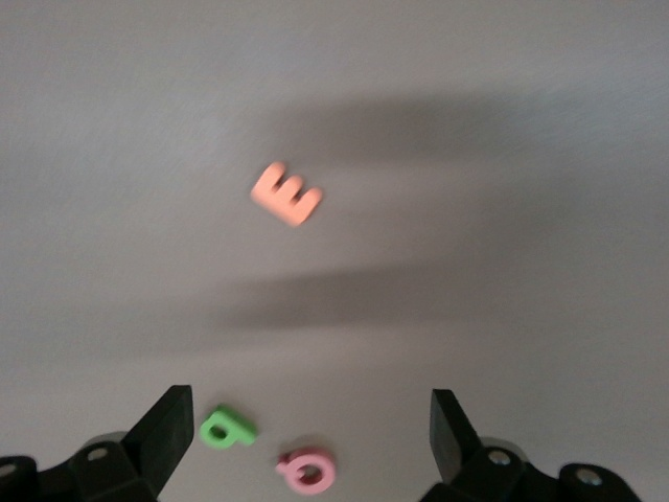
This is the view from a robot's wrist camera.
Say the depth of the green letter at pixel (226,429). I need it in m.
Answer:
Around 0.261m.
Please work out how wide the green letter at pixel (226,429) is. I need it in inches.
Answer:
I'd estimate 1.3in.
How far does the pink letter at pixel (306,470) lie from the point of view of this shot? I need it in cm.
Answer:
It's roughly 27.0cm from the lens.
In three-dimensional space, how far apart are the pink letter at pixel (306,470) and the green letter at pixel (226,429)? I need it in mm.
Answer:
Looks like 61mm.
